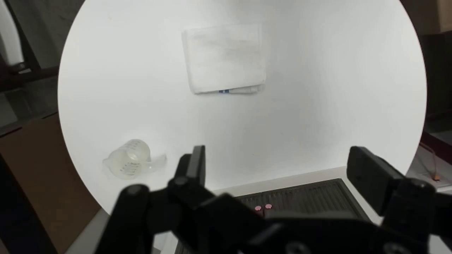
Estimate the folded white cloth seen at (226, 58)'s real width, not how big it looks in the image. Answer in m. Leave out the unit. -> 0.181
